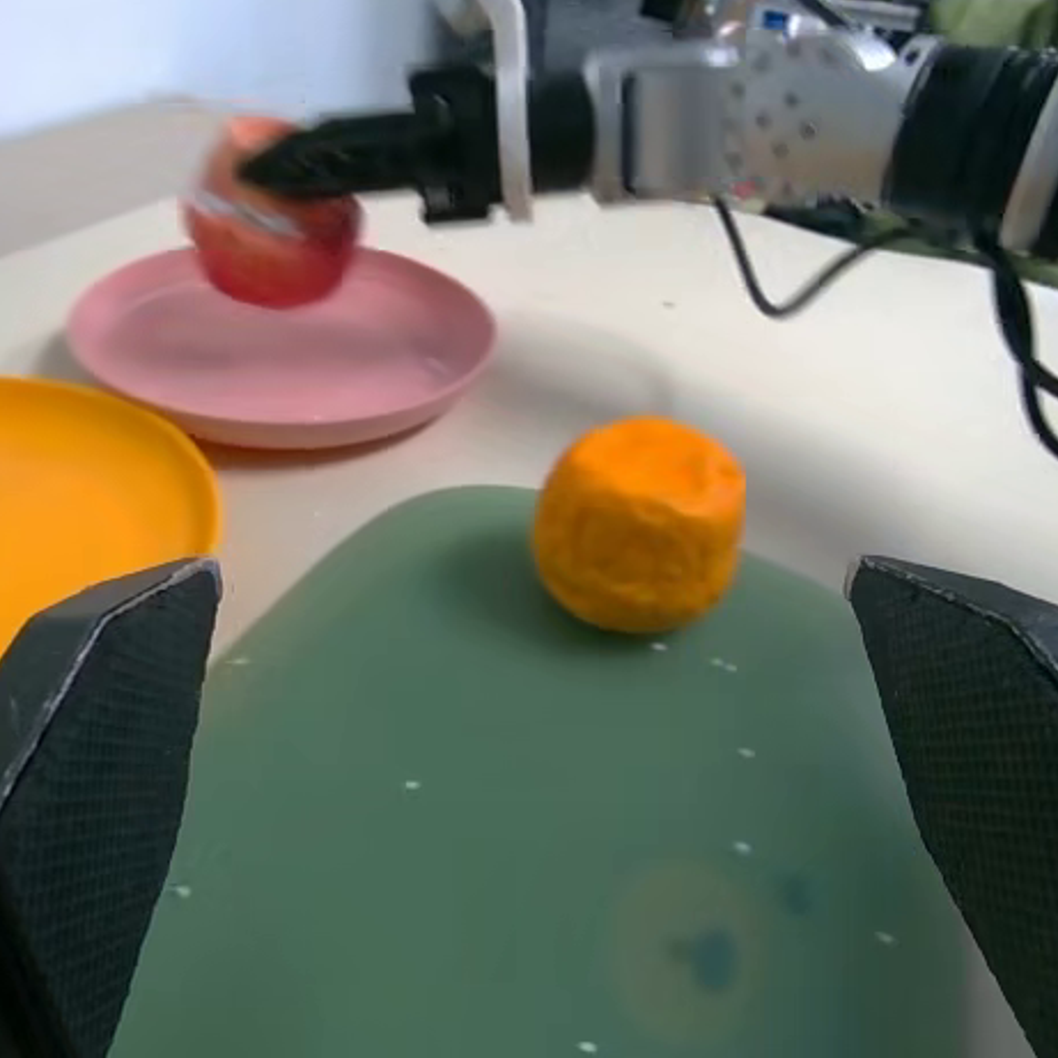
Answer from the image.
Input: Find the true width of the orange fruit. Report lengths in m.
Output: Maybe 0.062m.
